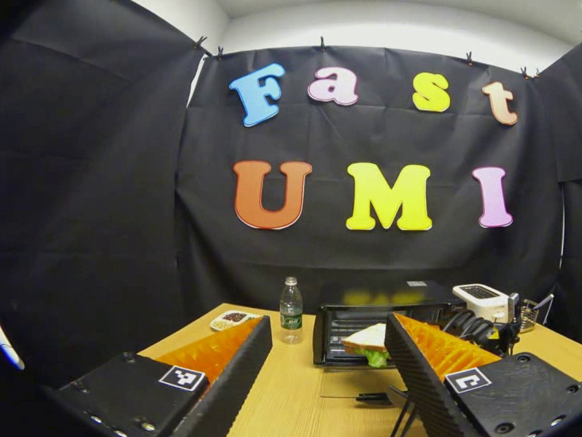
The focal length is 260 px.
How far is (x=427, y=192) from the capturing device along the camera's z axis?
2.781 ft

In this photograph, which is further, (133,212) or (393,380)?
(133,212)

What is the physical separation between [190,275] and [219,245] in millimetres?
205

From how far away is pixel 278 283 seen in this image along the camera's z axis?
2.964 feet

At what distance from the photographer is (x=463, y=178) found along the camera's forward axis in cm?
81.2

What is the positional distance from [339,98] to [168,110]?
712mm

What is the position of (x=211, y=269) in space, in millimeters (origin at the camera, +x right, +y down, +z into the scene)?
(-321, 228, 965)

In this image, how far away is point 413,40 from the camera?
0.91 m

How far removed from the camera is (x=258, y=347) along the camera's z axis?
12.2cm

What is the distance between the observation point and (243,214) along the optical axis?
94.7 centimetres

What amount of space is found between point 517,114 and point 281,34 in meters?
1.29

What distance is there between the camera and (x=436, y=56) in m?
0.86

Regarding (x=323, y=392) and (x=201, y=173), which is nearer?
(x=323, y=392)

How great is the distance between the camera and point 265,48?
1.01 m

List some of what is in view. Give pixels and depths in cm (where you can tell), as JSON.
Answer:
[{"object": "handle", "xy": [373, 398], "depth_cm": 34.1}, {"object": "small dish", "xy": [230, 319], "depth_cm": 67.4}, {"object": "black electric oven", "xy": [369, 309], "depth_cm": 43.8}, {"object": "water bottle", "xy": [289, 309]}]

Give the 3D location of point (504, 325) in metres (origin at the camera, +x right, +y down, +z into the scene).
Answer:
(0.326, 0.202, 0.261)

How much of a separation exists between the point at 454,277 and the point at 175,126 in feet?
4.20
